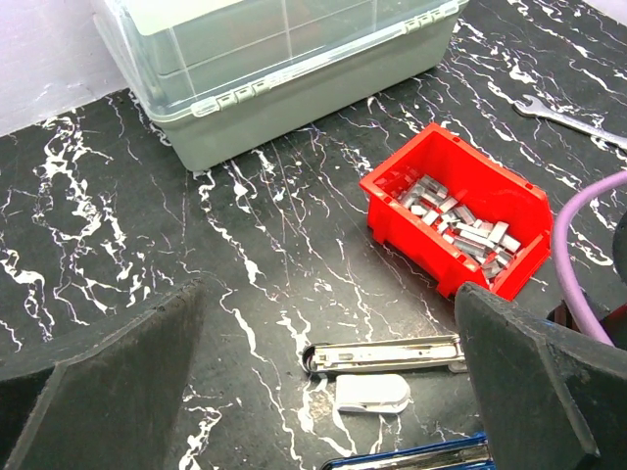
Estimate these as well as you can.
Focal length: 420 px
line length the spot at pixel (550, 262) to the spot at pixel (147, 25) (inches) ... 18.1
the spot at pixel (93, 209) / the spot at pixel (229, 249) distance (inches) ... 6.9
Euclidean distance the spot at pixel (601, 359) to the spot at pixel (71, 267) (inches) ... 19.9
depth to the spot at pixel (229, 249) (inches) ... 18.6
